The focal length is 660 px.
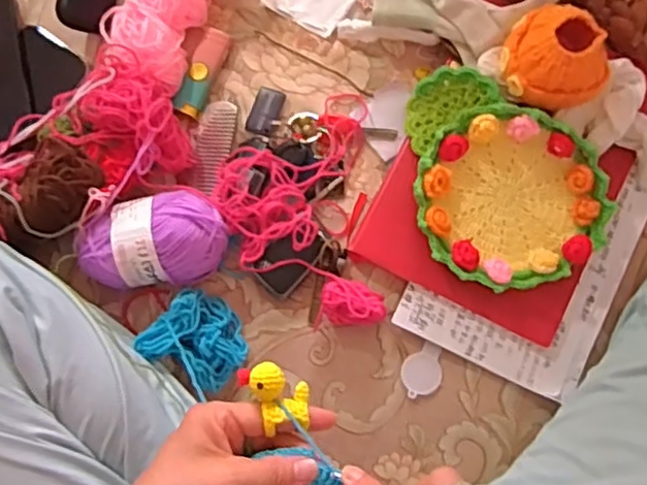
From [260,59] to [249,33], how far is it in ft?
0.092

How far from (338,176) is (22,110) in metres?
0.279

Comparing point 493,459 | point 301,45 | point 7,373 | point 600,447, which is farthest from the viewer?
point 301,45

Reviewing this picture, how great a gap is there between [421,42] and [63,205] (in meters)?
0.327

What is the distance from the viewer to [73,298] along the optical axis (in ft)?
1.518

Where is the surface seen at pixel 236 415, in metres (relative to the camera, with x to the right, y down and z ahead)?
(-0.051, 0.101, 0.384)

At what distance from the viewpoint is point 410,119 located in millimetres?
551

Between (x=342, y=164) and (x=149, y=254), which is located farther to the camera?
(x=342, y=164)

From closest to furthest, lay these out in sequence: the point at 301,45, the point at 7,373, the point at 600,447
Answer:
the point at 7,373 < the point at 600,447 < the point at 301,45

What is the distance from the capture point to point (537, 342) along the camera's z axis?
530 mm

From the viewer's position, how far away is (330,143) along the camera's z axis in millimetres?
560

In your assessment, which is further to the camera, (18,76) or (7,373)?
(18,76)

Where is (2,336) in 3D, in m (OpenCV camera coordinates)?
(-0.204, 0.060, 0.416)

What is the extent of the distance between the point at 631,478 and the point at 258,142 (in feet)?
1.229

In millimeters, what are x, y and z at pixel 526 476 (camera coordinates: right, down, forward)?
(146, 168, 477)

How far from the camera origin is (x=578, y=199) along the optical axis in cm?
53.4

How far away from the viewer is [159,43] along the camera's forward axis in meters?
0.545

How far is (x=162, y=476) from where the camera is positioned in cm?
34.9

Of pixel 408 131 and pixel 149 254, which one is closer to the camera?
pixel 149 254

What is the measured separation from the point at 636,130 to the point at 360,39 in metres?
0.239

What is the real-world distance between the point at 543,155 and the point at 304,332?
0.240 m

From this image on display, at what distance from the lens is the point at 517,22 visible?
52.4cm

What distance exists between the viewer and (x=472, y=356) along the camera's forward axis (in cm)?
53.3
